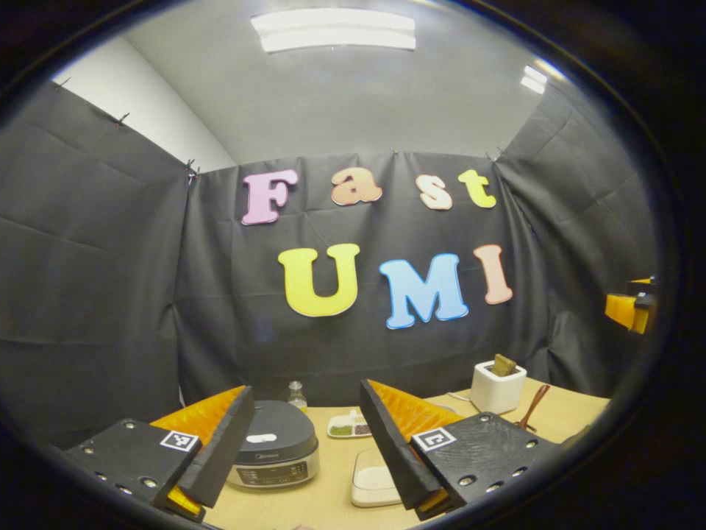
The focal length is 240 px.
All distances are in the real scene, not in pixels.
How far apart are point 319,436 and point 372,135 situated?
2996 millimetres

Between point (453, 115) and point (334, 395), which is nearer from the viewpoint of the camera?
point (334, 395)

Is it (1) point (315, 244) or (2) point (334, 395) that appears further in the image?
(1) point (315, 244)

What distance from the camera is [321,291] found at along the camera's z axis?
0.976 metres

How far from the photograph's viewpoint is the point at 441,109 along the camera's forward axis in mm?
1863

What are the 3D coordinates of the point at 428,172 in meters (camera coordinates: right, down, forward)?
(0.450, -0.584, 1.196)

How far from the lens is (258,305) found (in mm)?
940

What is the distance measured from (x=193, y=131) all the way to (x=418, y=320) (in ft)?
9.777

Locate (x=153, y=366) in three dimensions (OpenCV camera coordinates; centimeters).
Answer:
(-81.3, 49.9, 63.0)

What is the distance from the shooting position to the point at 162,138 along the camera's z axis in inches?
52.04

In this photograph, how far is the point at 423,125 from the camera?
2.142 metres

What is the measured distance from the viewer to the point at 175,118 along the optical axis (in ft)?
4.830

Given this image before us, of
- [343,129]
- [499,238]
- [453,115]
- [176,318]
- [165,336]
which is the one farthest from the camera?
[343,129]

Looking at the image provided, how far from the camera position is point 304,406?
2.187 ft

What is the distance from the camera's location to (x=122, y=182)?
2.014ft

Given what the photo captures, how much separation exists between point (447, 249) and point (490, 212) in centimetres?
41.2

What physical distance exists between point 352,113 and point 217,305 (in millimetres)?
2507

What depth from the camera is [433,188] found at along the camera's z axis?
3.793 ft

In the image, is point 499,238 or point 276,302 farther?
point 499,238

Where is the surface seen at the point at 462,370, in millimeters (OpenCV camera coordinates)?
(520, 524, 884)

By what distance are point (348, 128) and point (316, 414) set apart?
2.920 m

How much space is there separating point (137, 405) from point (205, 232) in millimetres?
1028

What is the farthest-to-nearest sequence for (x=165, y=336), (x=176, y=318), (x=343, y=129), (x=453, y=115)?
(x=343, y=129)
(x=453, y=115)
(x=176, y=318)
(x=165, y=336)
